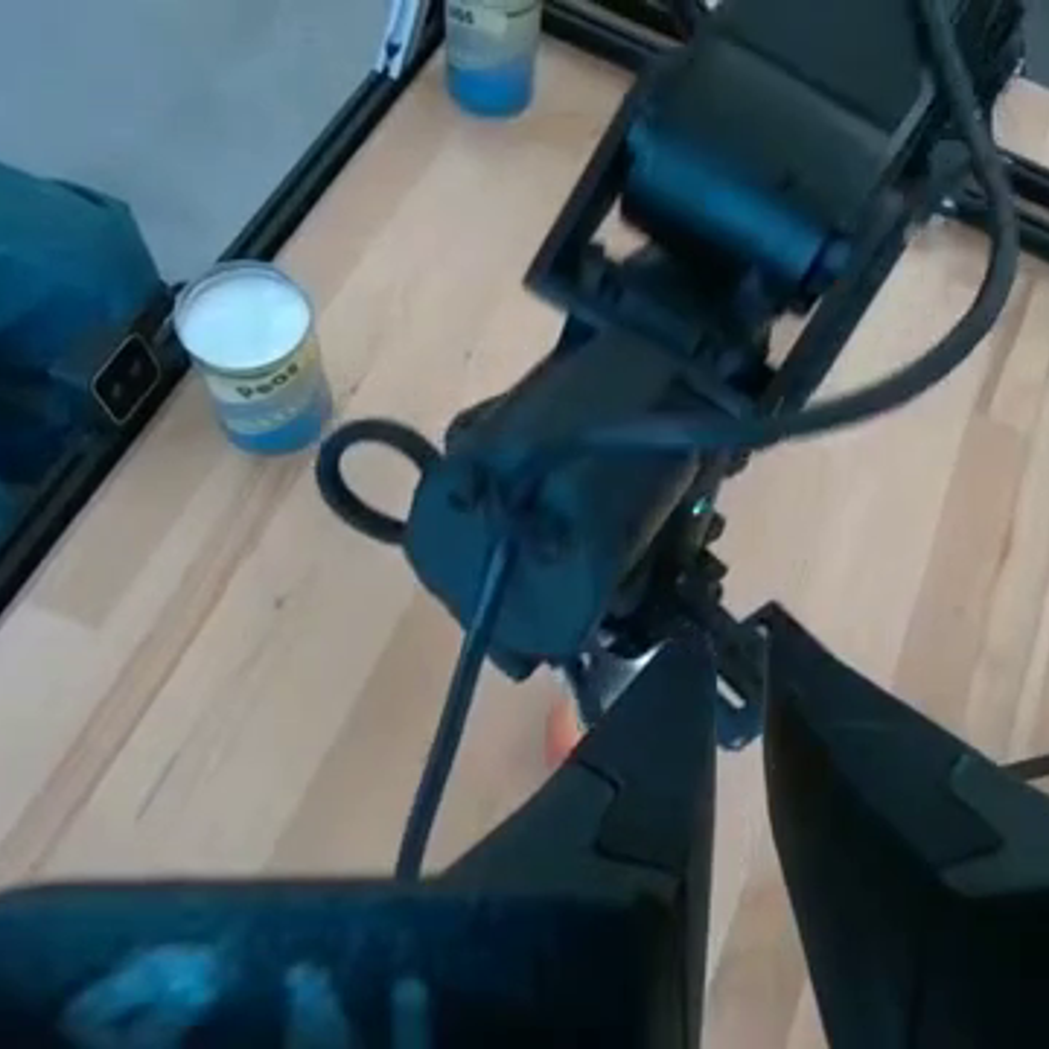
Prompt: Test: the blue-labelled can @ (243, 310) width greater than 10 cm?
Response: No

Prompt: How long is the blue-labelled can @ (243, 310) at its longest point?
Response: About 11.2 cm

